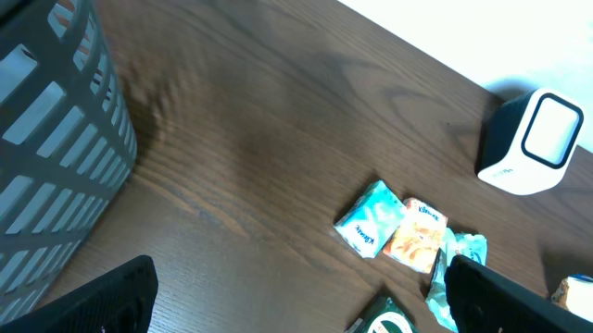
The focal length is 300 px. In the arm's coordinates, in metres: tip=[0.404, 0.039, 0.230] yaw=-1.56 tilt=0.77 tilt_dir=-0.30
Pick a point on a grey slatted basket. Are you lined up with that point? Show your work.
Grey slatted basket: pixel (69, 146)
Going straight down, the gripper lands at: (232, 256)
Error right in the picture ≈ -0.105 m
Error up in the picture ≈ 0.060 m
Picture right, in the arm's axes = (cos(yaw), sin(yaw)) = (cos(-1.56), sin(-1.56)) = (0.011, -1.000)
Picture up, in the arm's axes = (-sin(yaw), cos(yaw)) = (1.000, 0.011)
Move = error right * picture right + error up * picture up = -0.105 * (0.011, -1.000) + 0.060 * (1.000, 0.011) = (0.059, 0.106) m
New position = tip + move = (0.404, 0.039) + (0.059, 0.106) = (0.463, 0.145) m
Distance to move = sqrt(0.059^2 + 0.106^2) = 0.121 m
Lined up (within 0.02 m)? 0.121 >= 0.02, so no
